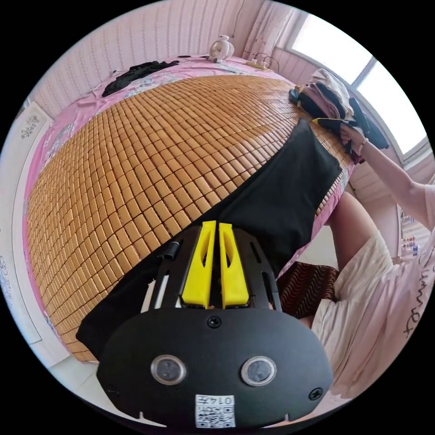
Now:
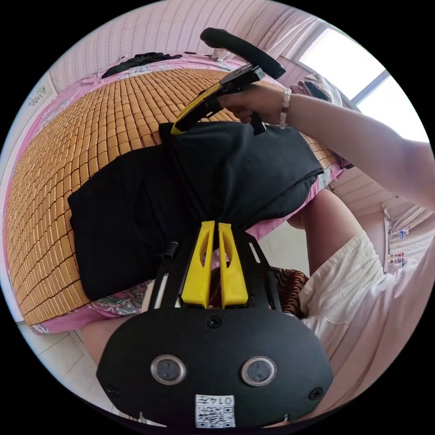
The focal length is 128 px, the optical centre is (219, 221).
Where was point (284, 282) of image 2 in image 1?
[322, 276]
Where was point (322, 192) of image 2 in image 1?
[344, 196]
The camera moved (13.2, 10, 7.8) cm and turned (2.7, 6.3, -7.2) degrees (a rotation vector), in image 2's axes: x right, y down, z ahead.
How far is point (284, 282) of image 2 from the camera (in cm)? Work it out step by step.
In image 1: (322, 276)
Lens distortion: too large to triangulate
Depth by eye ≈ 32.4 cm
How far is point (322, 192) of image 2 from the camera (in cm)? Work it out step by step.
In image 1: (344, 196)
Lens distortion: too large to triangulate
Depth by eye ≈ 43.4 cm
